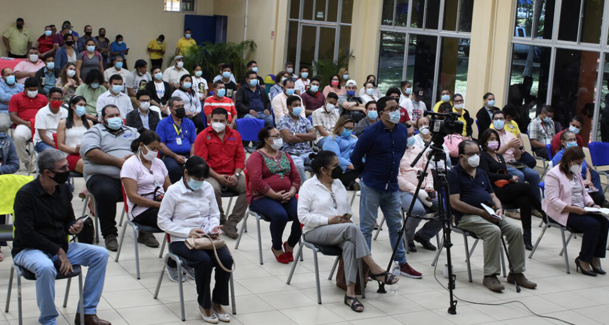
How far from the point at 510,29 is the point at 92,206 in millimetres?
8964

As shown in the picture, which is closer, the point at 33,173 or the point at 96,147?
the point at 96,147

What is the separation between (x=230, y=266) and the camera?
5297 mm

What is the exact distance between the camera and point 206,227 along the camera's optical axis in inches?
219

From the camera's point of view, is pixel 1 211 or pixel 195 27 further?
pixel 195 27

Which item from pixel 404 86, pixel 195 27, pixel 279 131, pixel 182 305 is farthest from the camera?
pixel 195 27

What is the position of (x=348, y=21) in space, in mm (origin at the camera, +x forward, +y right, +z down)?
(18234, 1158, -3726)

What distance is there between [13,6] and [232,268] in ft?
49.9

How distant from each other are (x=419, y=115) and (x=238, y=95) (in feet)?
11.5

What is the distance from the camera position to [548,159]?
10.7 metres

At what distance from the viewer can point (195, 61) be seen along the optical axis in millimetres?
18422

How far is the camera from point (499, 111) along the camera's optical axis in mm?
10102

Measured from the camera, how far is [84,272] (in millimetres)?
6094

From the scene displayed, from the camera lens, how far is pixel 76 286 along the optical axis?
19.3 ft

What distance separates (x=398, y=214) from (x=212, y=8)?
15824mm

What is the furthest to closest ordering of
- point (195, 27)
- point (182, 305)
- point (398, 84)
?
point (195, 27) > point (398, 84) > point (182, 305)

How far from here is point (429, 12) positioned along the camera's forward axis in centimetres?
1566

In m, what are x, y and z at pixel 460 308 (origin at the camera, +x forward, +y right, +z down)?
(5.90, 1.33, 1.25)

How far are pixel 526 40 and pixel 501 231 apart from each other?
7.55 metres

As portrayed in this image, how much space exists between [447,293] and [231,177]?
262 cm

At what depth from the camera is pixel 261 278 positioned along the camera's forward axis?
6316 mm

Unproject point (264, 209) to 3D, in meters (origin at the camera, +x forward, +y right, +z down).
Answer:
(6.80, -0.40, 0.46)

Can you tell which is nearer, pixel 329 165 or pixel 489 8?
pixel 329 165
